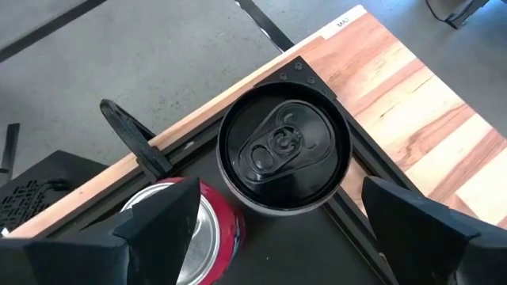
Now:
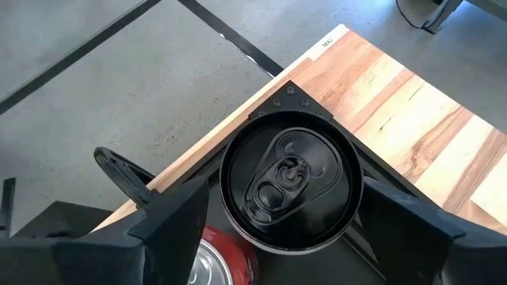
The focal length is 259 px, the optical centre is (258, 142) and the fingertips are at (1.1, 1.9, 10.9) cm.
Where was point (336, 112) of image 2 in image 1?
[340, 93]
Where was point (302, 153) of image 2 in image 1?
[299, 126]
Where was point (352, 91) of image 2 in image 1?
[359, 75]
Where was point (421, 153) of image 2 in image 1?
[417, 144]
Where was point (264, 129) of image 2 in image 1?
[267, 97]
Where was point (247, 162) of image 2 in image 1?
[246, 125]
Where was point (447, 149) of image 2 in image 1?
[443, 143]
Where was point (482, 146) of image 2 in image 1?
[477, 145]
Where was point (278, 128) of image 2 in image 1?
[281, 98]
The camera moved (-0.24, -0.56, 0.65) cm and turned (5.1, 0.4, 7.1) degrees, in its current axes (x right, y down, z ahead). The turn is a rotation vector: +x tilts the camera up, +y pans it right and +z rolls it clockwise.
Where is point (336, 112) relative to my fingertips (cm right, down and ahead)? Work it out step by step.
In image 1: (340, 93)
Lens distortion: small
Corrected for the turn = (340, 93) rotated by (-5.1, -0.4, -7.1) degrees = (332, 107)
Disparity in y = 107 - 112 = -5 px, too small to triangulate
Estimated depth ≈ 26.9 cm
Right of the camera = (x - centre x) * depth / focal length = (336 - 258) * 26.9 / 259 = 8.1 cm
Down from the camera = (y - centre y) * depth / focal length = (112 - 142) * 26.9 / 259 = -3.1 cm
From the fingertips = (right, down, depth) - fingertips = (8.1, -3.1, 26.9) - (1.1, 1.9, 10.9) = (7.0, -5.0, 16.0) cm
Would closing now pinch that exact spot? no
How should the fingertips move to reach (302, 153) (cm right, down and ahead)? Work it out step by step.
In image 1: (299, 126)
Lens distortion: small, but the point shifts too little to triangulate reliably
Estimated depth ≈ 10.2 cm
Right of the camera = (x - centre x) * depth / focal length = (302 - 258) * 10.2 / 259 = 1.7 cm
Down from the camera = (y - centre y) * depth / focal length = (153 - 142) * 10.2 / 259 = 0.4 cm
From the fingertips = (right, down, depth) - fingertips = (1.7, 0.4, 10.2) - (1.1, 1.9, 10.9) = (0.6, -1.5, -0.7) cm
Would closing now pinch that exact spot? maybe
